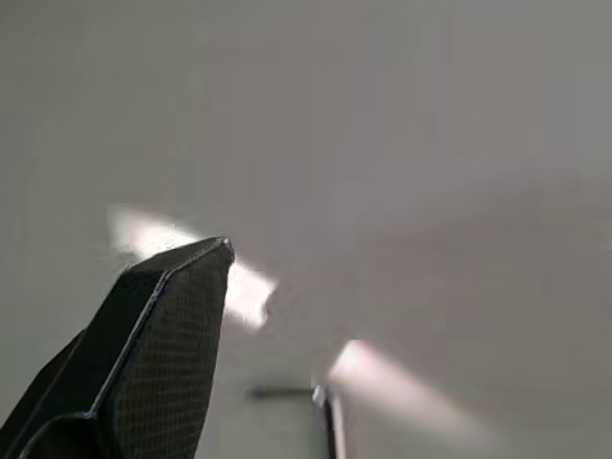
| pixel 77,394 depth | 61 millimetres |
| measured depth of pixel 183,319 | 80 millimetres |
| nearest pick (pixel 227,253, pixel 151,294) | Pixel 151,294 |
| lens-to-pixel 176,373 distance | 77 millimetres |
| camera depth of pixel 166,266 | 81 millimetres |
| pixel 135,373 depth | 66 millimetres |
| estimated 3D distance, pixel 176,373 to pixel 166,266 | 15 millimetres |
